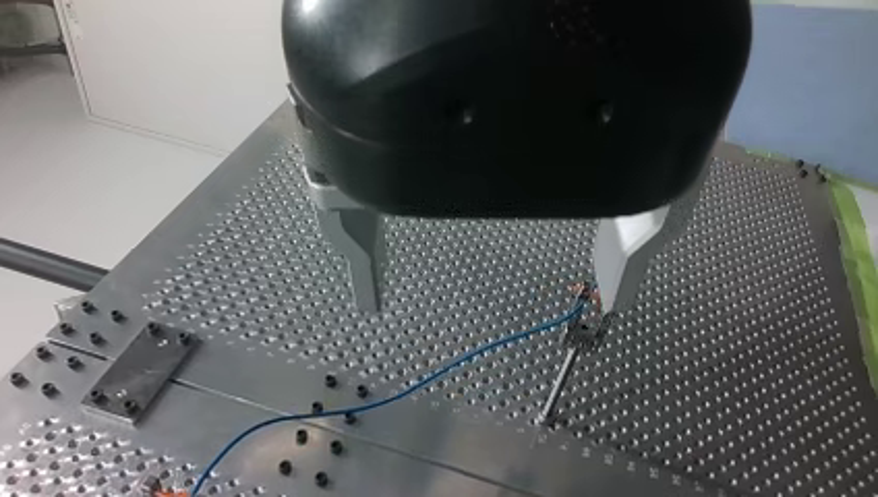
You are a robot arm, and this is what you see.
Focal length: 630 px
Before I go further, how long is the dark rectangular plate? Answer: 10 cm
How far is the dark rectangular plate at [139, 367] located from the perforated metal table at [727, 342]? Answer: 59 cm
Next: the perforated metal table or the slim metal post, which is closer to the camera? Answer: the slim metal post
